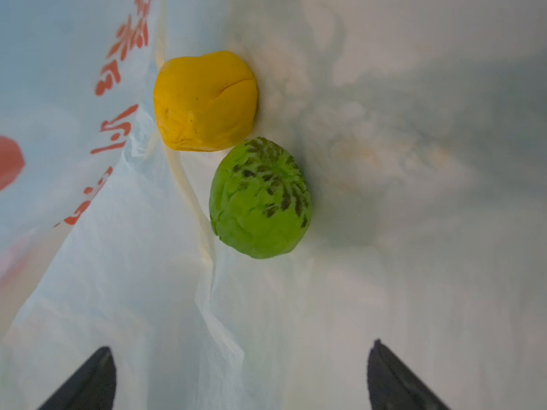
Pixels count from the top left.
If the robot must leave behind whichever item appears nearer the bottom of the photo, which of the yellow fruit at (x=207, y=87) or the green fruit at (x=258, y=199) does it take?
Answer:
the yellow fruit
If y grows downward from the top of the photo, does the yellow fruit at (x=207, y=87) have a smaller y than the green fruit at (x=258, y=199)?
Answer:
yes
